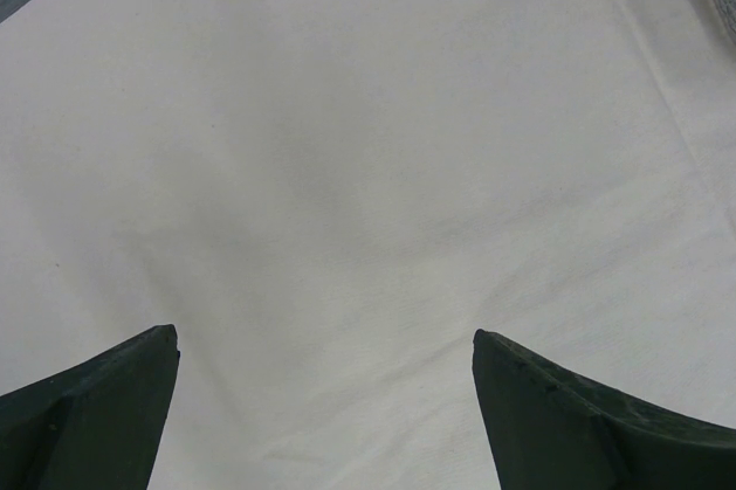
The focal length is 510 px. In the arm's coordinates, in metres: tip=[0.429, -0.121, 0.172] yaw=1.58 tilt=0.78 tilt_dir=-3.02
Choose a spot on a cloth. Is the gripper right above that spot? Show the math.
Cloth: at (327, 178)
Going straight down, the gripper lands at: (355, 283)
Error right in the image ≈ -0.016 m
Error up in the image ≈ 0.061 m
Image right, in the arm's axes = (cos(yaw), sin(yaw)) = (cos(1.58), sin(1.58)) = (-0.009, 1.000)
Image up, in the arm's axes = (-sin(yaw), cos(yaw)) = (-1.000, -0.009)
Move = error right · image right + error up · image up = -0.016 · (-0.009, 1.000) + 0.061 · (-1.000, -0.009) = (-0.061, -0.017) m
New position = tip + move = (0.429, -0.121) + (-0.061, -0.017) = (0.368, -0.138) m
Length of the move = √((-0.061)² + (-0.017)²) = 0.063 m
Lined up (within 0.02 m)? 0.063 ≥ 0.02, so no
